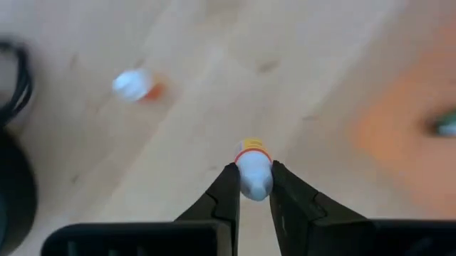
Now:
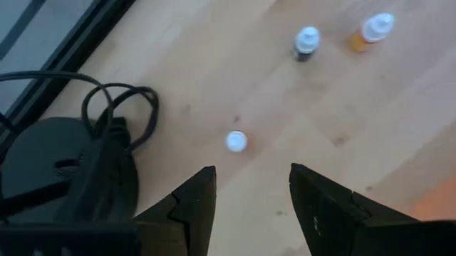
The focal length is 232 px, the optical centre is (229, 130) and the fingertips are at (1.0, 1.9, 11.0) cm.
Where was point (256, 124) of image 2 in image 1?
[165, 66]
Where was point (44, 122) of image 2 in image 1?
out of view
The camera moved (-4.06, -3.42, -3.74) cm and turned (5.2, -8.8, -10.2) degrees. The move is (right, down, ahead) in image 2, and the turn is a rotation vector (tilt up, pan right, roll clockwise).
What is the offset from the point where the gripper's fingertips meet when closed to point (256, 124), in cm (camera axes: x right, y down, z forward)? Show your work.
In image 1: (165, 66)
Lens distortion: small
Corrected for the turn = (165, 66) rotated by (-5.2, 8.8, 10.2) degrees = (213, 83)
Disparity in x = 213 - 256 = -43 px
Pixels from centre = 213 - 229 = -16 px
Depth = (focal length * move right - pixels from centre * move ahead) / disparity = (232 * (-4.06) - (-16) * (-3.74)) / (-43) = (-941.92 - 59.84) / (-43) = -1001.76 / (-43) = 23.3 cm
Right of the camera = (x - centre x) * depth / focal length = (256 - 229) * 23.3 / 232 = 2.7 cm
Down from the camera = (y - centre y) * depth / focal length = (124 - 130) * 23.3 / 232 = -0.6 cm
Offset = (right, down, depth) - fingertips = (2.7, -0.6, 23.3) - (1.0, 1.9, 11.0) = (1.7, -2.5, 12.3) cm
Between the fingers? no
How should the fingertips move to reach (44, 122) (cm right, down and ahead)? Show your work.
In image 1: out of view, so can't triangulate
Depth by eye ~ 23.8 cm
Right of the camera ~ -19.3 cm
Down from the camera ~ -0.8 cm
Offset = (right, down, depth) - fingertips = (-19.3, -0.8, 23.8) - (1.0, 1.9, 11.0) = (-20.3, -2.7, 12.8) cm
Between the fingers? no
